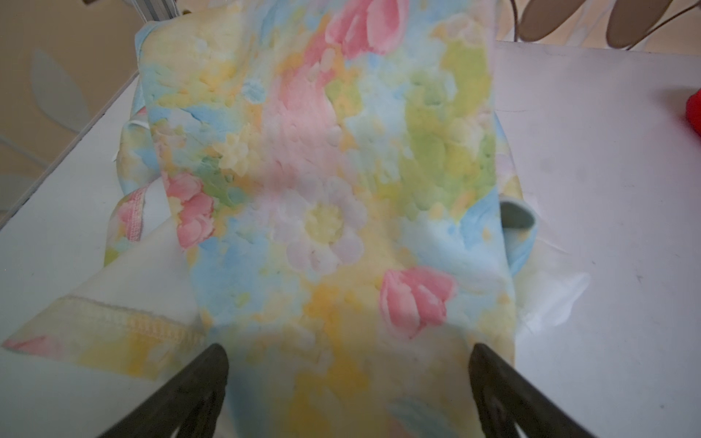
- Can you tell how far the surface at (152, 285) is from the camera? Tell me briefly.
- About 4.5 inches from the camera.
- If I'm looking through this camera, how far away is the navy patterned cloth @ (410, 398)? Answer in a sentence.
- This image doesn't seem to have a navy patterned cloth in it.
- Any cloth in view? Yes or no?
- yes
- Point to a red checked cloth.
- I can't see the red checked cloth here.
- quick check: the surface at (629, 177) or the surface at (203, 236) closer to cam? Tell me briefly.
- The surface at (203, 236), I think.
